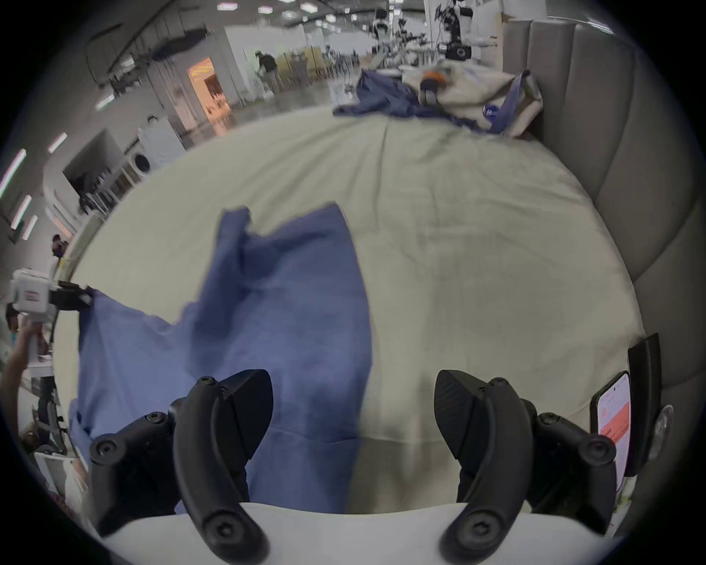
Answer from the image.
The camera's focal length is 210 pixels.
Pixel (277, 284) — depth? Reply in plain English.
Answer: 6.5 inches from the camera.
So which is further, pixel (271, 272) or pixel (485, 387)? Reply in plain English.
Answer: Pixel (271, 272) is the more distant one.
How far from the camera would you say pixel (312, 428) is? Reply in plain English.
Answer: Roughly 4.2 inches from the viewpoint.
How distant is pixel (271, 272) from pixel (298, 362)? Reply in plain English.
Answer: 3.3 inches
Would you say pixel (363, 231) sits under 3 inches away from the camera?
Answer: No.
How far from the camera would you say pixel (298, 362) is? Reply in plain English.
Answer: It's roughly 5.1 inches from the lens.
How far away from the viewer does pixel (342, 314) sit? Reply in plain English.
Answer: I'd say 5.7 inches.
